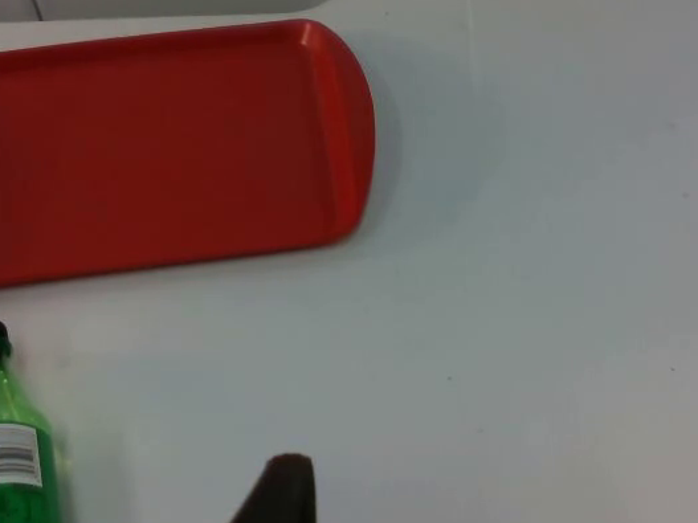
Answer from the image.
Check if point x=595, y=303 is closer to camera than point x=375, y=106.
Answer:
yep
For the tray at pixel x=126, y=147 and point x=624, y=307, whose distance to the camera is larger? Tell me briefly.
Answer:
The tray at pixel x=126, y=147, by depth.
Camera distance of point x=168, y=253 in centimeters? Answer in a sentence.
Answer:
I'd estimate 52.6 centimeters.
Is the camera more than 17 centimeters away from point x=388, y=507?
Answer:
yep
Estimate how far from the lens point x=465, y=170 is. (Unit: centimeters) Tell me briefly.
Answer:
Looks like 57.4 centimeters.
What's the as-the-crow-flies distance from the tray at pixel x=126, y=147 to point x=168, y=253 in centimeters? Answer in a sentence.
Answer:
That's roughly 12.2 centimeters.
